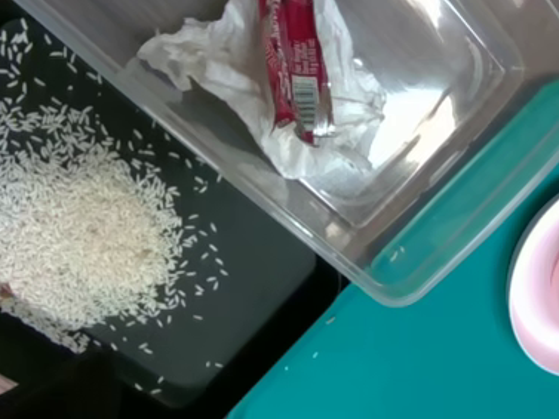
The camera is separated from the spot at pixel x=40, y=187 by 0.330 m.
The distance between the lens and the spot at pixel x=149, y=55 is 0.273 m.
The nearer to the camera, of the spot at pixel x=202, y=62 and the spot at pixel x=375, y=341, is the spot at pixel x=202, y=62.
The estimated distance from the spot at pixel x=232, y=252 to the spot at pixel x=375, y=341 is 0.137 m.
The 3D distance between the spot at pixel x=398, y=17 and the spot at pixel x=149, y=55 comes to 0.158 m.
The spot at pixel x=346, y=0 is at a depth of 0.304 m.
